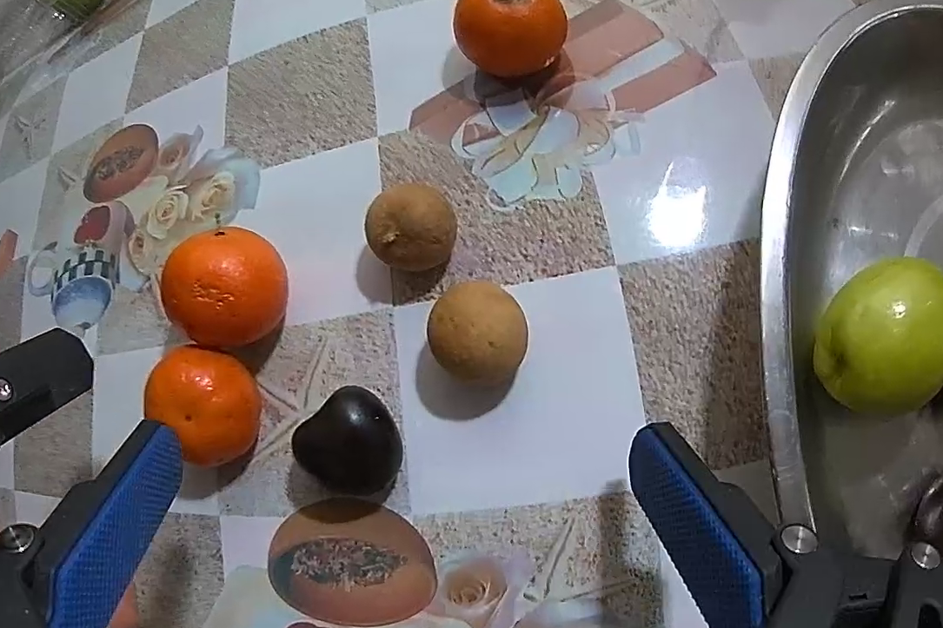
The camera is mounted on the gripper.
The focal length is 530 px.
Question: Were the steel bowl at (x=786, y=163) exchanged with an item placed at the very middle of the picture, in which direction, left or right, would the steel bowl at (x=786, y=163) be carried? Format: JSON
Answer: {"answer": "left"}

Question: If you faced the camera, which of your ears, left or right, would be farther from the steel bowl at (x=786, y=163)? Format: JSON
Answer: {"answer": "right"}

